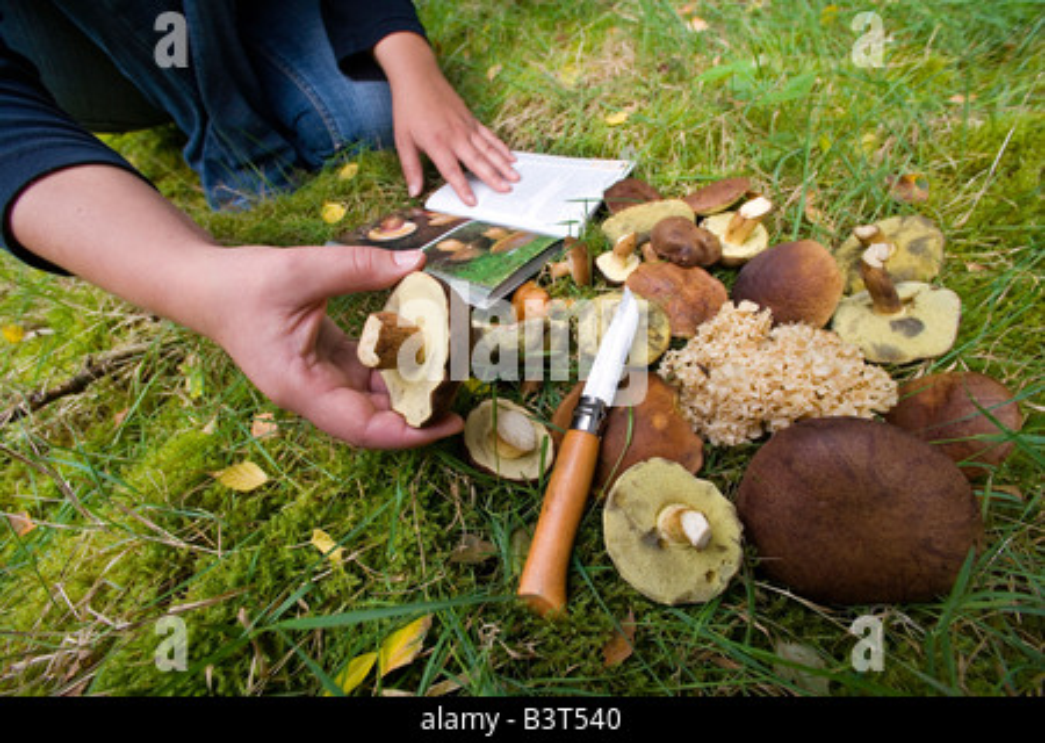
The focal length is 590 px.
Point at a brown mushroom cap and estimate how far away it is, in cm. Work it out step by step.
Location: (858, 511)
Endpoints: (739, 488), (981, 537)
Span in pixels = sqrt((981 - 739)^2 + (537 - 488)^2) = 247 px
Real span: about 13.0 cm
Distance from the camera = focal length * real span / span in pixels = 590 * 13.0 / 247 = 31.1 cm
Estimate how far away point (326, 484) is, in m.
0.420
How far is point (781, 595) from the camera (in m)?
0.344
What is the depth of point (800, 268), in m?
0.410
